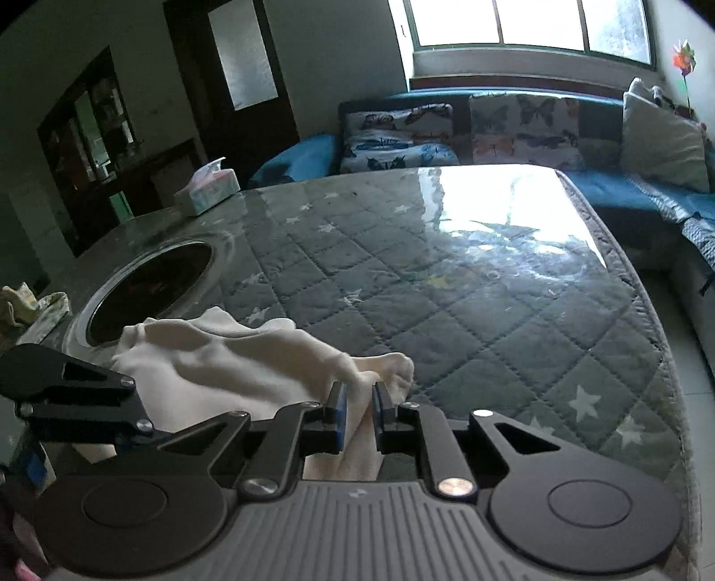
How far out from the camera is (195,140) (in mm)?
2180

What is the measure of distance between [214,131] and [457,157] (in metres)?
1.93

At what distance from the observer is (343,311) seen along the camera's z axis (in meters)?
0.28

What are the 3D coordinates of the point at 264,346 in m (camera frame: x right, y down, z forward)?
(-0.060, 0.024, 0.211)

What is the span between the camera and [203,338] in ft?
0.81

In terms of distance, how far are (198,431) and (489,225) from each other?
0.35m

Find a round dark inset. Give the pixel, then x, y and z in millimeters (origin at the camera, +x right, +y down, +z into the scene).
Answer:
(152, 286), at (-296, -32, 417)

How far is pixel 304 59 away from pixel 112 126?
2312 millimetres

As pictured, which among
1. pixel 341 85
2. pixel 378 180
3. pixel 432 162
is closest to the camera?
pixel 378 180

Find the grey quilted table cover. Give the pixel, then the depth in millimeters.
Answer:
[469, 304], 252 millimeters

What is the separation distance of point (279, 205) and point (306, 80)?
69.02 inches

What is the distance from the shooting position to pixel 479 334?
227 millimetres

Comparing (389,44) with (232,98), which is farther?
(232,98)

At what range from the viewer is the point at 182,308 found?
34.3 cm

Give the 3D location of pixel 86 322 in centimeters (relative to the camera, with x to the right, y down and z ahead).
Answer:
(-42.0, 2.2, 39.1)

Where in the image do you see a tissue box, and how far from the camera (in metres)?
(208, 188), 0.602 metres

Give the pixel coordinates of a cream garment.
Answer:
(215, 358)

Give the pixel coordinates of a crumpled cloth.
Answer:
[27,304]

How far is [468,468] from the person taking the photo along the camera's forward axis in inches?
2.43

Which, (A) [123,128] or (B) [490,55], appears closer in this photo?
(B) [490,55]

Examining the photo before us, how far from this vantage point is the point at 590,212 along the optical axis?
327 mm

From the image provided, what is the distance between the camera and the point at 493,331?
22.5 cm
